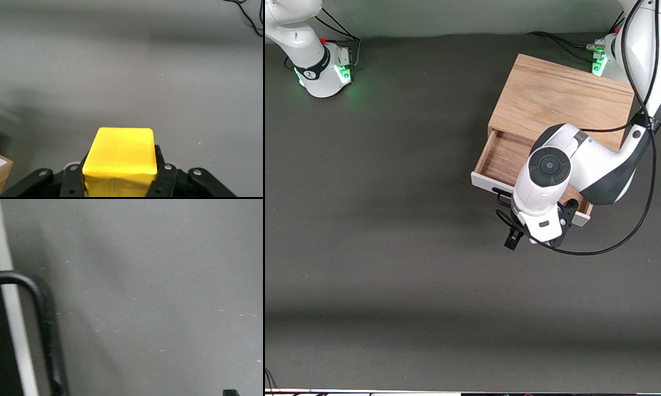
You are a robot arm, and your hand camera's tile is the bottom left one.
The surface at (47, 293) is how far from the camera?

15.5 centimetres.

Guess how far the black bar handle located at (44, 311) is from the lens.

15.0 centimetres.

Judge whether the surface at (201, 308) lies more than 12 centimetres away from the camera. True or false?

True.

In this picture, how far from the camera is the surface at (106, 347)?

31.0 centimetres.

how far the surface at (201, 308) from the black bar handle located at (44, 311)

19.2 centimetres.

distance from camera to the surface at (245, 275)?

28.6 centimetres.

